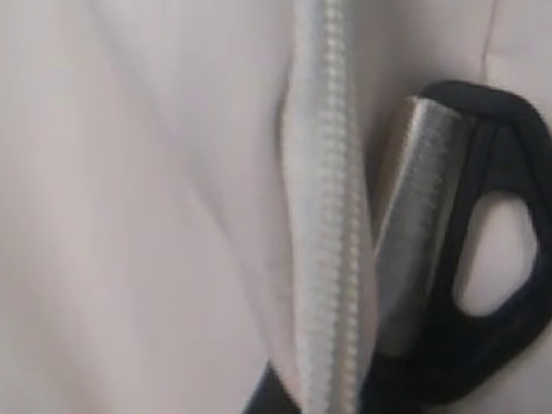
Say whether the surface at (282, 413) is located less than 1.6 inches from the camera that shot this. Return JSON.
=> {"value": false}
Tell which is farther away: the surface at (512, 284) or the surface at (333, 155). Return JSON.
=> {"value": "surface at (512, 284)"}
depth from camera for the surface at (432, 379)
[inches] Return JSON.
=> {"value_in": 4.9}
